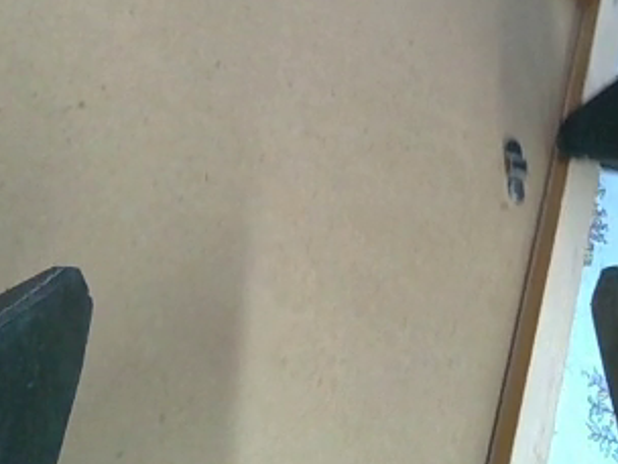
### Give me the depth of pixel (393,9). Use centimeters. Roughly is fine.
30

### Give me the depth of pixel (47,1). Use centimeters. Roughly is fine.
24

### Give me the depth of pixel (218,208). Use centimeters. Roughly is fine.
25

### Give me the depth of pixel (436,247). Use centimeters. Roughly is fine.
29

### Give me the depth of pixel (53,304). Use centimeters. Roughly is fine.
13

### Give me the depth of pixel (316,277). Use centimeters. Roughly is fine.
26

